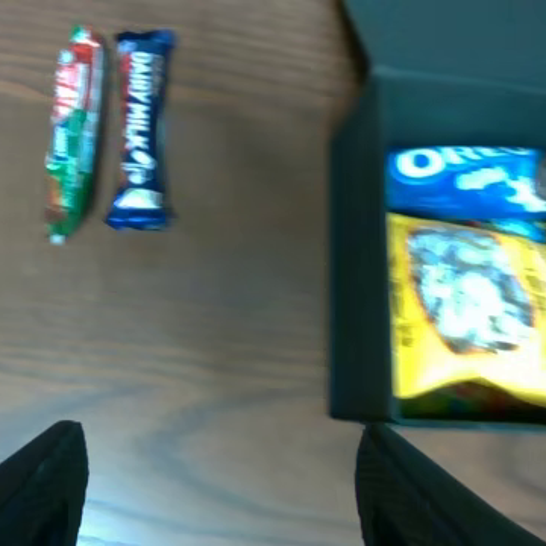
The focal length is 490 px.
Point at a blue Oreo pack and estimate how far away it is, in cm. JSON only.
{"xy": [451, 182], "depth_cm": 29.2}
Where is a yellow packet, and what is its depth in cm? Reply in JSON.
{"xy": [484, 320], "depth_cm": 25.4}
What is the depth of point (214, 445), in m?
0.284
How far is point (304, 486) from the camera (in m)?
0.283
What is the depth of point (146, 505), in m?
0.273
